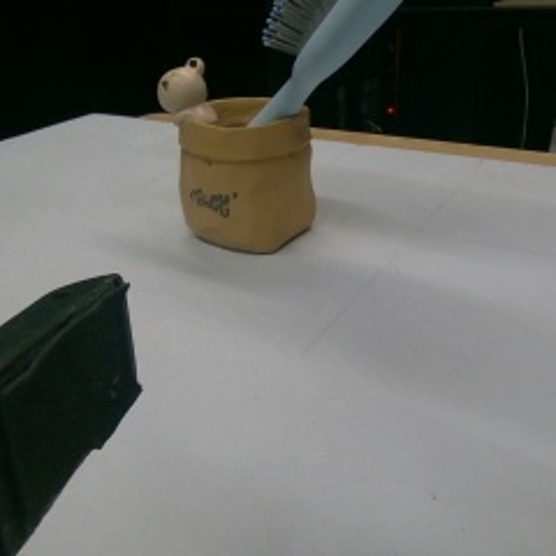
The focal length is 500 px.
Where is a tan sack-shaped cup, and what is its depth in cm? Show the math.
Position in the image: (246, 191)
Endpoints: (181, 174), (309, 174)
Span in pixels = 309 − 181 = 128 px
Actual span ≈ 7.5 cm
Depth = focal length × actual span ÷ span in pixels = 500 × 7.5 ÷ 128 = 29.3 cm
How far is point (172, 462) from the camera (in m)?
0.173
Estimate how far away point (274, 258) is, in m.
0.295
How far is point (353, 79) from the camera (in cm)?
183.7
